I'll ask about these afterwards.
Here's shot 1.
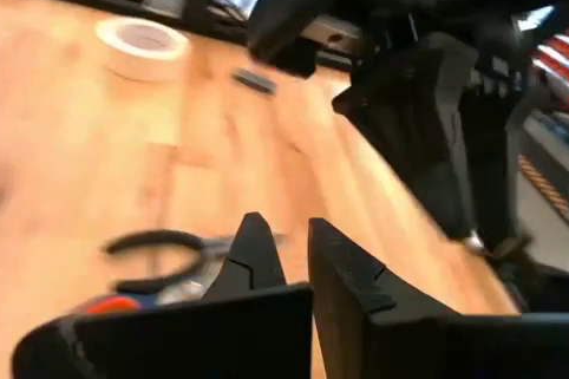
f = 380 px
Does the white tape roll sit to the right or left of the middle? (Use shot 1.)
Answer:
left
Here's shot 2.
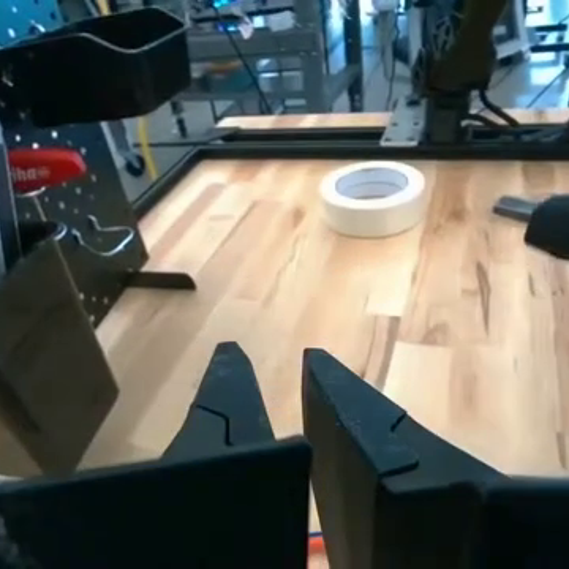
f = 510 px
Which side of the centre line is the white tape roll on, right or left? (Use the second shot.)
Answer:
right
